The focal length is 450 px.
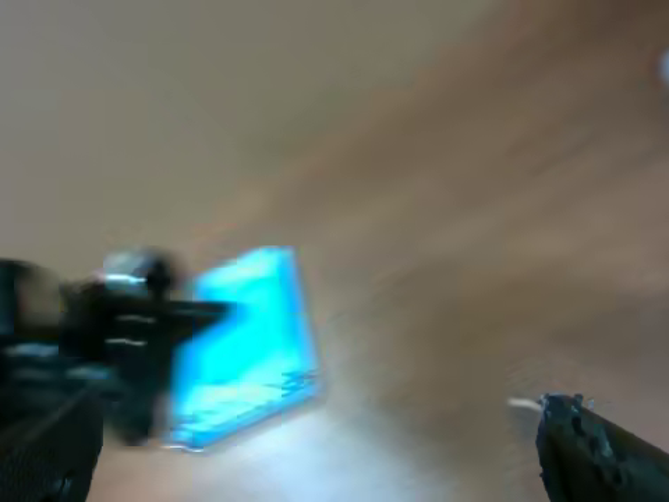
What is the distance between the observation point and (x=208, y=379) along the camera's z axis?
256 millimetres

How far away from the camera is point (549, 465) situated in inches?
3.61

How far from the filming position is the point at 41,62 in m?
0.462

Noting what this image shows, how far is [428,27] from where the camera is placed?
578 millimetres

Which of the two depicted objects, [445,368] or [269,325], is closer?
[269,325]

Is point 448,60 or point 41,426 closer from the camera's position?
point 41,426

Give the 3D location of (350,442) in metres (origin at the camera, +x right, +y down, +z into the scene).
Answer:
(0.017, 0.210, 0.495)

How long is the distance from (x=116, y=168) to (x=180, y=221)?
14.7cm

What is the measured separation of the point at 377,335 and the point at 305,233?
0.186 m

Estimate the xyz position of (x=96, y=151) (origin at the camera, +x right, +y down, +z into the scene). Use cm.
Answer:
(-30.6, -12.9, 57.1)

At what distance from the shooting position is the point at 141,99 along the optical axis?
534 mm

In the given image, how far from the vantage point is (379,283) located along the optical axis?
546mm

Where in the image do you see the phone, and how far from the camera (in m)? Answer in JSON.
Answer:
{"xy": [245, 347], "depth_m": 0.258}

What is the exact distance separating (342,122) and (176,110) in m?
0.234

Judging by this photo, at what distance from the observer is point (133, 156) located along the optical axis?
0.597 metres

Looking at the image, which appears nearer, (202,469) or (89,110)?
(89,110)

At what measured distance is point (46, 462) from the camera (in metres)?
0.075

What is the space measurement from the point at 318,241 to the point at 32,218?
40.9 cm
